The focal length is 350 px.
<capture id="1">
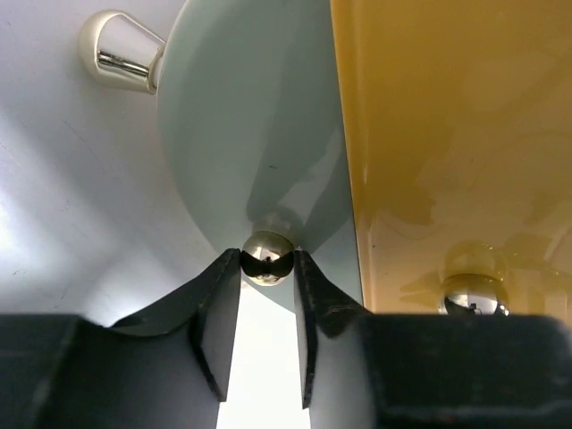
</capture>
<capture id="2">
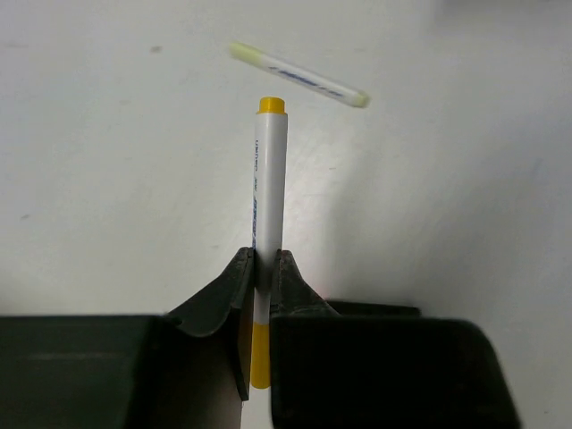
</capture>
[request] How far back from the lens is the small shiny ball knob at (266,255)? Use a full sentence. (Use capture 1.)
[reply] The camera's distance to the small shiny ball knob at (266,255) comes out to 5.5 inches.
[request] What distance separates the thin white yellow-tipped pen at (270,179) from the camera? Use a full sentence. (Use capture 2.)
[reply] The thin white yellow-tipped pen at (270,179) appears at a camera distance of 5.3 inches.
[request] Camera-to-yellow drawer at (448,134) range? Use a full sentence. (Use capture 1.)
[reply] The range from the camera to the yellow drawer at (448,134) is 3.1 inches.
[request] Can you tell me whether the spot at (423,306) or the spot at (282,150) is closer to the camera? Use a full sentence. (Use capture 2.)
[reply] Out of the spot at (423,306) and the spot at (282,150), closest to the camera is the spot at (282,150).
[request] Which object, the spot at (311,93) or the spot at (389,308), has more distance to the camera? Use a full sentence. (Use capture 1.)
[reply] Of the spot at (311,93) and the spot at (389,308), the camera is farther from the spot at (389,308).
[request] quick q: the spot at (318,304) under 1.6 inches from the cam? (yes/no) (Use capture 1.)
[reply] No
